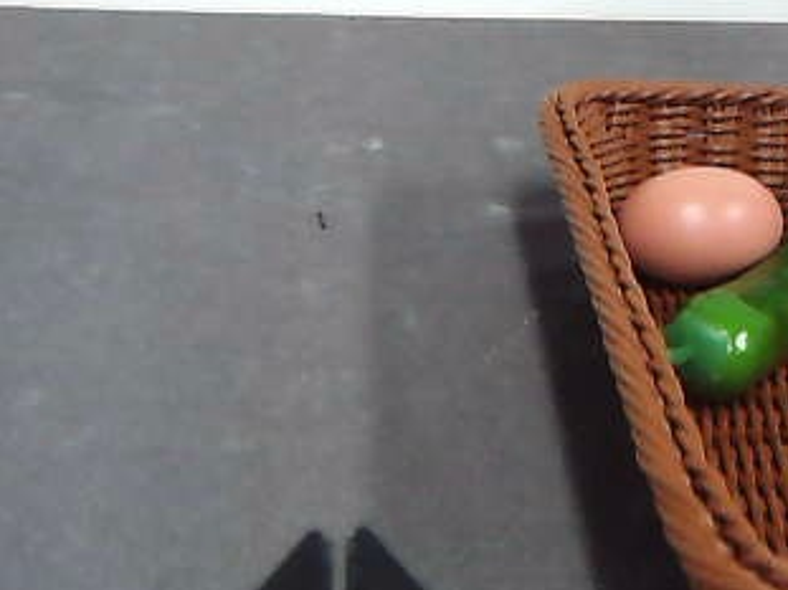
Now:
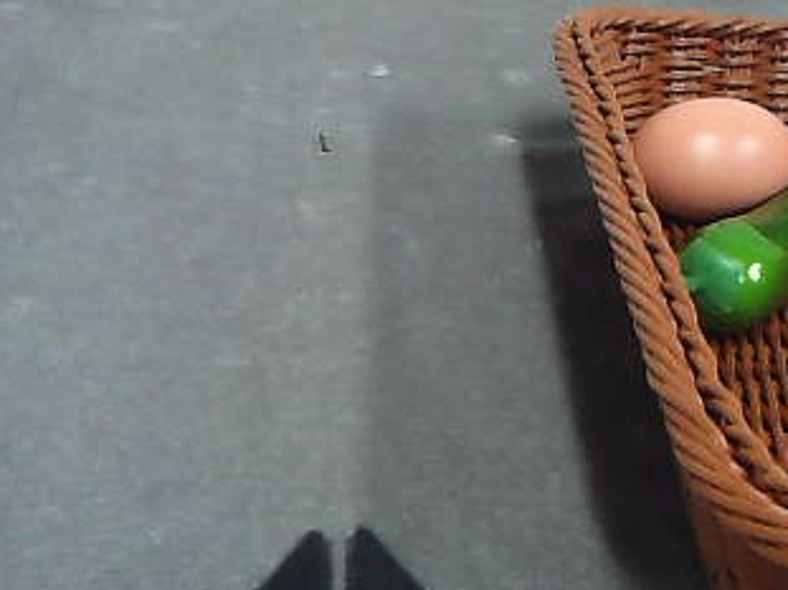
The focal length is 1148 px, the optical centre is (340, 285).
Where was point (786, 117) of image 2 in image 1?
[771, 181]
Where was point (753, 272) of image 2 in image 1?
[740, 340]
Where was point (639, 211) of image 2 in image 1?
[625, 288]
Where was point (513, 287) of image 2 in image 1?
[510, 358]
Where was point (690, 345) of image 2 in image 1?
[675, 423]
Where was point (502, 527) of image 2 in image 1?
out of view
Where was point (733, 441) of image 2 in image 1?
[719, 520]
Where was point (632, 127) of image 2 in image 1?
[619, 197]
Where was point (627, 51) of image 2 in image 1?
[612, 123]
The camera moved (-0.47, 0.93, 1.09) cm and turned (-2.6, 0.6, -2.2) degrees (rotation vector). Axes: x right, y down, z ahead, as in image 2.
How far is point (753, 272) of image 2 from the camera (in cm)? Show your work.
Match in image 1: (740, 340)
Lens distortion: small
With the camera's turn undone = (740, 340) rotated by (2.6, -0.6, 2.2) degrees = (725, 303)
Shift in y = 303 − 272 = 31 px
Pixels from centre = 303 − 285 = 18 px
Depth = (focal length × move down − pixels from centre × move ahead) ÷ shift = (1148 × 0.93 − 18 × 1.09) ÷ 31 = (1067.64 − 19.62) ÷ 31 = 1048.02 ÷ 31 = 33.8 cm
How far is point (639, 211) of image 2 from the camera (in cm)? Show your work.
Match in image 1: (625, 288)
Lens distortion: small
With the camera's turn undone = (625, 288) rotated by (2.6, -0.6, 2.2) degrees = (613, 247)
Shift in y = 247 − 211 = 36 px
Pixels from centre = 247 − 285 = -38 px
Depth = (focal length × move down − pixels from centre × move ahead) ÷ shift = (1148 × 0.93 − (-38) × 1.09) ÷ 36 = (1067.64 − (-41.42)) ÷ 36 = 1109.06 ÷ 36 = 30.8 cm
